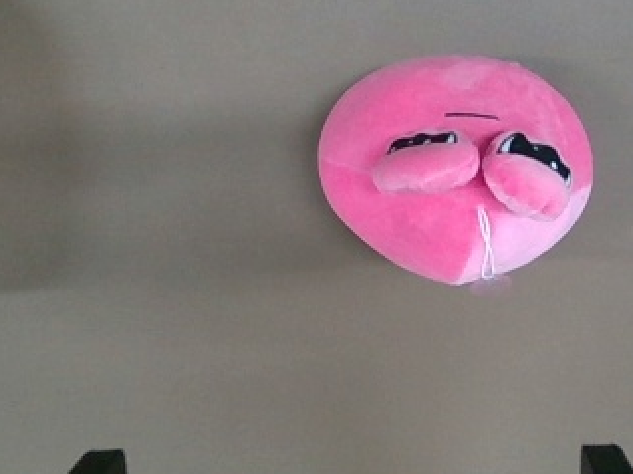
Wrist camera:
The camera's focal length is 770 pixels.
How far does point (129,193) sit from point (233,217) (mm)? Around 87 mm, point to point.
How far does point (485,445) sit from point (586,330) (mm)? Around 136 mm, point to point.
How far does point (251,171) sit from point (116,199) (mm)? Around 116 mm, point to point.
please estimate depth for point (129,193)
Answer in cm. I'd estimate 65.0 cm.
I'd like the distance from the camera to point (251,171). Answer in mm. Roughly 628 mm from the viewpoint.
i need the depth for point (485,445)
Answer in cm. I'd estimate 66.9 cm.
